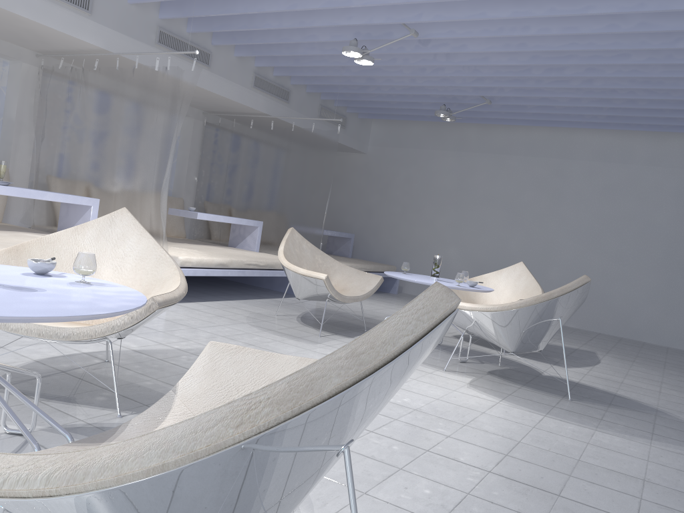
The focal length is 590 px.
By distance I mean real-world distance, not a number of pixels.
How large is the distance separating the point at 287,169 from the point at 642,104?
3.76 meters

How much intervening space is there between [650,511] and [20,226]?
5.16m

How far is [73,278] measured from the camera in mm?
1867

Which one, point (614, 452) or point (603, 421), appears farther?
point (603, 421)

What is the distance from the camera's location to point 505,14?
164 inches

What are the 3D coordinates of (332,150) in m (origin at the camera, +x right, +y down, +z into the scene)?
(-0.11, -1.16, 6.48)

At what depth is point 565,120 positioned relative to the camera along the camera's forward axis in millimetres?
6961

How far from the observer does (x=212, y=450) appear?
70cm

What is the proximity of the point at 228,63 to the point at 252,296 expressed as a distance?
8.16 feet

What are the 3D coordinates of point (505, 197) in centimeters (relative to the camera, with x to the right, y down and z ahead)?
(223, -81, 807)

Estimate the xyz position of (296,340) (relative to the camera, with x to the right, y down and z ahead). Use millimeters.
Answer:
(-315, 582, 4080)

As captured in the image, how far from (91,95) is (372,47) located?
8.29 ft

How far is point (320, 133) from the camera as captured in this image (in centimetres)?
656

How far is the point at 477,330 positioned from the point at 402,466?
5.62ft

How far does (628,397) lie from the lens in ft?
12.8

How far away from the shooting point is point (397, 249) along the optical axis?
8.85m

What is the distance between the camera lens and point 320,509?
1.72 meters

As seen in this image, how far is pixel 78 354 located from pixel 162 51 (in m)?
3.52

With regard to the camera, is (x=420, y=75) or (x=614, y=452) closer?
(x=614, y=452)

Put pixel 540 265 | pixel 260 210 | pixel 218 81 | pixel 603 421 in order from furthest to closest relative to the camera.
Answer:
1. pixel 540 265
2. pixel 260 210
3. pixel 218 81
4. pixel 603 421

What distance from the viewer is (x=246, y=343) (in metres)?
3.78

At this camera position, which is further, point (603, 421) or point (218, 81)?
point (218, 81)

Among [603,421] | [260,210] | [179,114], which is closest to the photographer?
[603,421]
